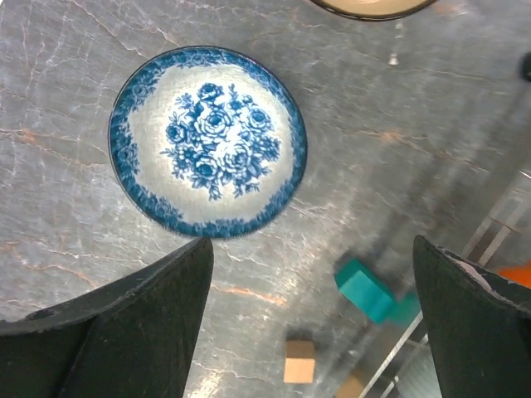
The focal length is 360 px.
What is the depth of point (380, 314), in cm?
29.8
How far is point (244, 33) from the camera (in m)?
0.25
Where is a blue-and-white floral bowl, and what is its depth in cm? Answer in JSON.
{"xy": [208, 143], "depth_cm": 26.3}
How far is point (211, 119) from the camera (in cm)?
25.7
